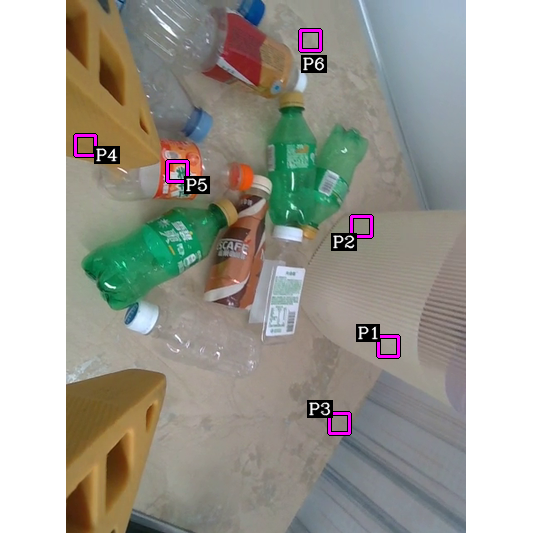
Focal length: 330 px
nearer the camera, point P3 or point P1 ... point P1
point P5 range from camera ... 29.7 cm
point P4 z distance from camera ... 7.9 cm
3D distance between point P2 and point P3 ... 39.9 cm
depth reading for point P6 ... 44.3 cm
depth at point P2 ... 48.9 cm
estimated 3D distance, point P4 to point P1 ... 38.3 cm
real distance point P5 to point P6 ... 30.2 cm
